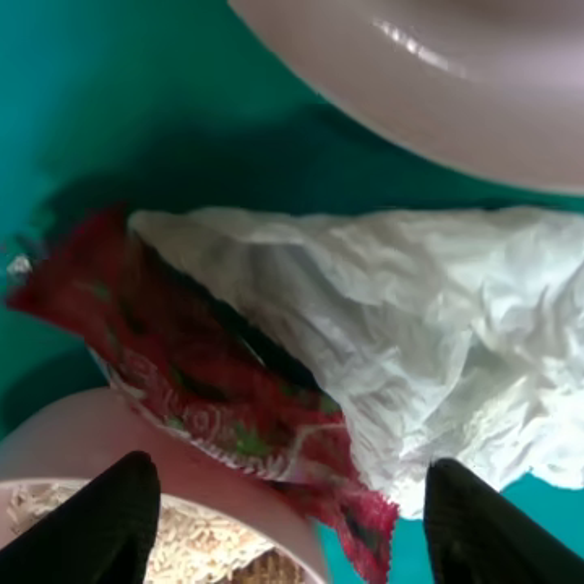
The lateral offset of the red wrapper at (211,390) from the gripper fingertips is 1.8 cm left.
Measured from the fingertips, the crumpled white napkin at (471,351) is 5.9 cm away.
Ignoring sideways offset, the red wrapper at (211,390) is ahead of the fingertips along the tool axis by 2.7 cm.
